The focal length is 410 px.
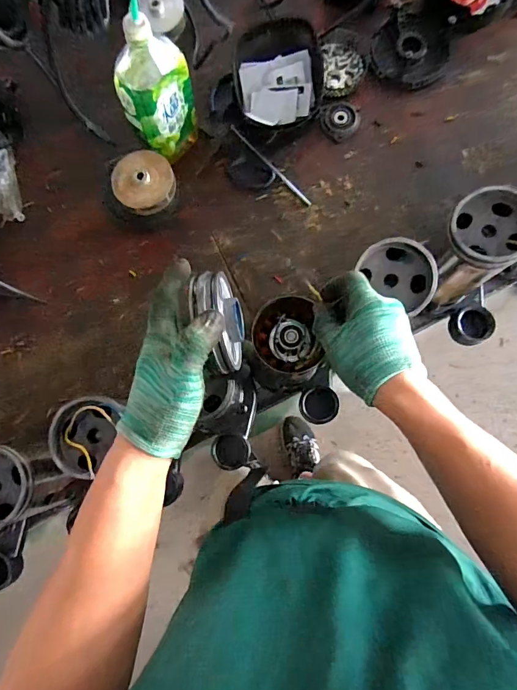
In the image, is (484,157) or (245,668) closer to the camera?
(245,668)

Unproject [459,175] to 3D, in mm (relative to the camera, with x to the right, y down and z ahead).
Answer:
(325, -274, 699)

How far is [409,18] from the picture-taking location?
2.285 feet

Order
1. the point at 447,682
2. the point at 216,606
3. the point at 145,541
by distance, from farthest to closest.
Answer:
the point at 145,541
the point at 216,606
the point at 447,682

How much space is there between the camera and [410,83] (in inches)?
27.57

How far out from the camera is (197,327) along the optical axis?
12.20 inches

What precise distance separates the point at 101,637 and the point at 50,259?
0.56 meters

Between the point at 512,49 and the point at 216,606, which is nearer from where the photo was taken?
the point at 216,606

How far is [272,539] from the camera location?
1.143ft

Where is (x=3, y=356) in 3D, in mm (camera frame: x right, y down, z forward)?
(-416, 20, 648)

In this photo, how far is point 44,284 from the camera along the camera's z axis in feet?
2.13

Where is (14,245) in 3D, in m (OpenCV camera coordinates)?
(-0.405, -0.165, 0.667)

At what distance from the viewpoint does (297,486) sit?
1.615 ft

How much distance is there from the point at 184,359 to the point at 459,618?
0.789ft

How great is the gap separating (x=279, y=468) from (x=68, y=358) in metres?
0.86

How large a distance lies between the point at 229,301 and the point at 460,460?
0.774 ft

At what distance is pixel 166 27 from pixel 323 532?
78.4cm

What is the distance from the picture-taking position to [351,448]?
1372 millimetres

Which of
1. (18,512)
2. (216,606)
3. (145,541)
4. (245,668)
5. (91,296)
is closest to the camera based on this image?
(245,668)

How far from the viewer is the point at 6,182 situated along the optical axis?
2.168 feet

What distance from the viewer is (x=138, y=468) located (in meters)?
0.32

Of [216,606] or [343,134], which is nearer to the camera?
[216,606]

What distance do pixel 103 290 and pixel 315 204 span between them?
14.66 inches
